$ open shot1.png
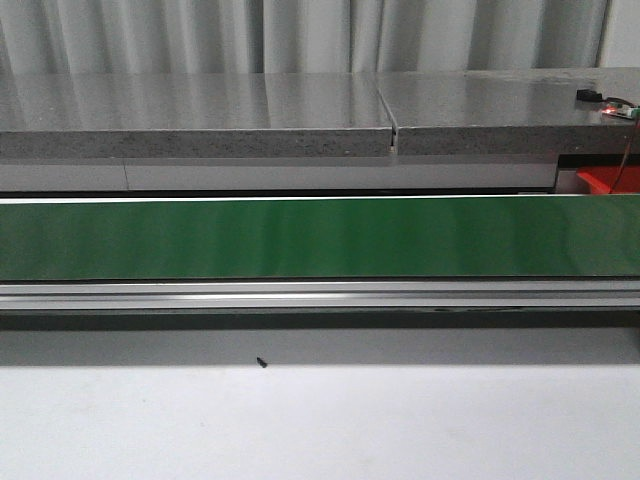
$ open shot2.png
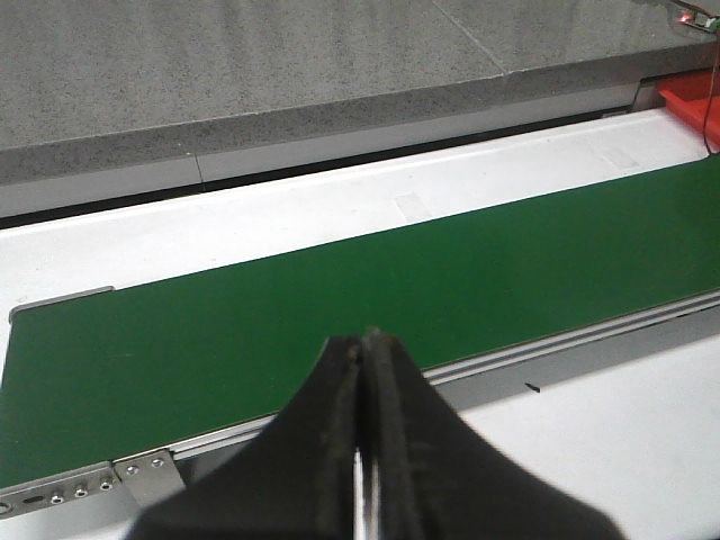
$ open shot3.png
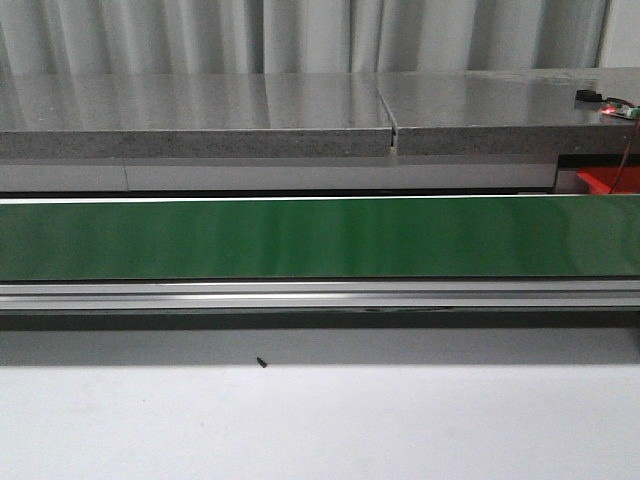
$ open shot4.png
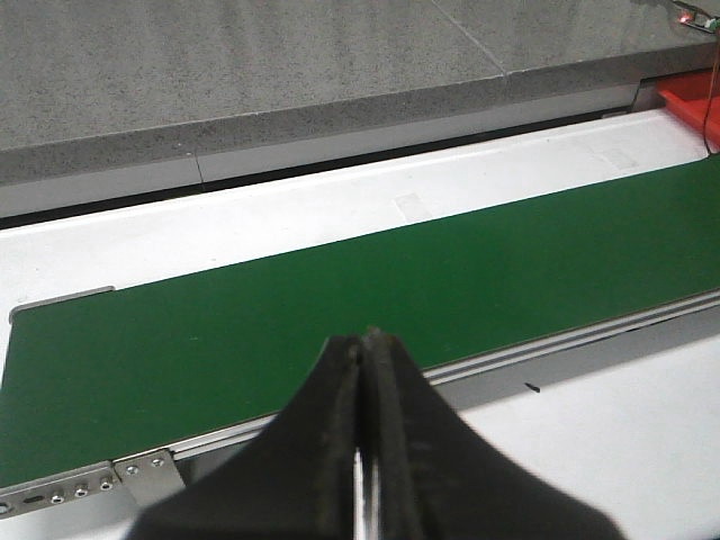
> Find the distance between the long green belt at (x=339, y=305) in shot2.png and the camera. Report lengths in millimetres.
435 mm
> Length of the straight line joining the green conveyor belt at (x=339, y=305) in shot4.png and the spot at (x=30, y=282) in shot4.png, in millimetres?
328 mm
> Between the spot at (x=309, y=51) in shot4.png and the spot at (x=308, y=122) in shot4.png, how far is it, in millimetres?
137 mm
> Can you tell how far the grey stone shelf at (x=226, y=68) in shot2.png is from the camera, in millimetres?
671 mm
